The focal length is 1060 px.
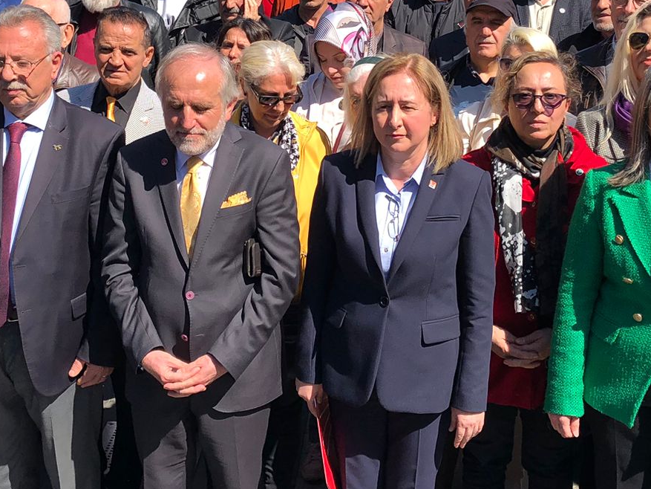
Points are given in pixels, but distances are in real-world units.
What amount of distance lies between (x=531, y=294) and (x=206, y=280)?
1.05 metres

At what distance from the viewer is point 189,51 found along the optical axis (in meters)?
3.23

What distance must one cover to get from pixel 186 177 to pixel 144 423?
817 millimetres

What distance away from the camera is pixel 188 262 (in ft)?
11.0

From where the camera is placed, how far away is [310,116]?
4284 millimetres

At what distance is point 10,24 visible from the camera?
134 inches

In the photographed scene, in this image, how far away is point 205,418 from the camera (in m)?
3.47

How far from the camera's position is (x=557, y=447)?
3605 mm

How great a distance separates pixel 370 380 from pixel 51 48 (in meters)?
1.51

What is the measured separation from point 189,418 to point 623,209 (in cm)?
156

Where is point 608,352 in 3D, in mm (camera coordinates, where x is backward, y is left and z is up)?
(-3204, -837, -313)

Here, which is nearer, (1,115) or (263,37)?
(1,115)

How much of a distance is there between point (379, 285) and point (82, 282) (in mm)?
1033

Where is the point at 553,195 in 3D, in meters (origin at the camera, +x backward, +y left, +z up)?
(-3.44, -0.74, 0.16)

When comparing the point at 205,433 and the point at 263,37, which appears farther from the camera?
the point at 263,37

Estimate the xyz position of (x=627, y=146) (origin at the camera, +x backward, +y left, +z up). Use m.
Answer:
(-3.35, -0.95, 0.31)

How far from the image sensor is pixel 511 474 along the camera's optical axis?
448 cm

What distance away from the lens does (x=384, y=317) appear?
127 inches

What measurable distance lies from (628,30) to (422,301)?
4.56 feet

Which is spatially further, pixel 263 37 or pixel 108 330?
pixel 263 37

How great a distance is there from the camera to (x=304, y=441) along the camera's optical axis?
435cm
